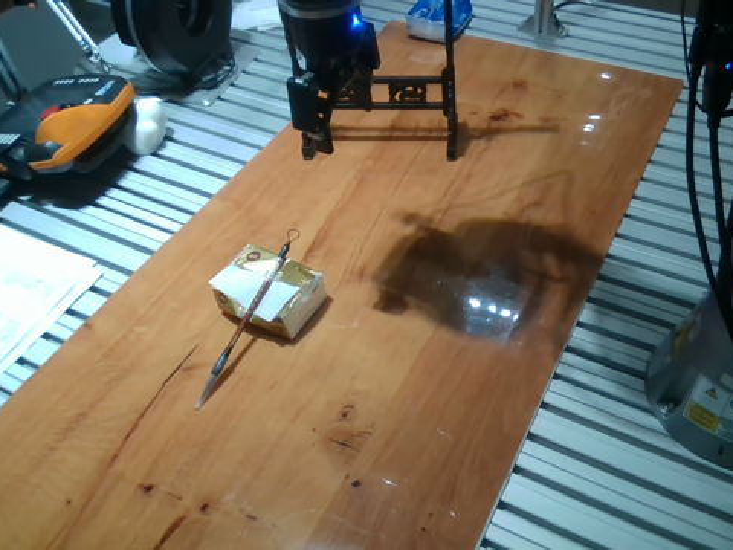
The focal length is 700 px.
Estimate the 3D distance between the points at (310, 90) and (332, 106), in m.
0.043
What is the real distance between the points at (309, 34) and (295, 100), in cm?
6.8
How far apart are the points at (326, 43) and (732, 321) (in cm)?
48.7
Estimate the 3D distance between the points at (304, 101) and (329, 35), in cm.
7.1
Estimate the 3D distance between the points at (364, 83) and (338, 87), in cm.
7.6
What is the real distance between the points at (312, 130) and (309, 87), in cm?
4.9
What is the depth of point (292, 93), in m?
0.732
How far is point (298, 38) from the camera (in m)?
0.721
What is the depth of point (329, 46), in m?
0.716
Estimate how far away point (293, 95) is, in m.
0.733
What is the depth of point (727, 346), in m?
0.686
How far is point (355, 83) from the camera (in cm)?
83.7
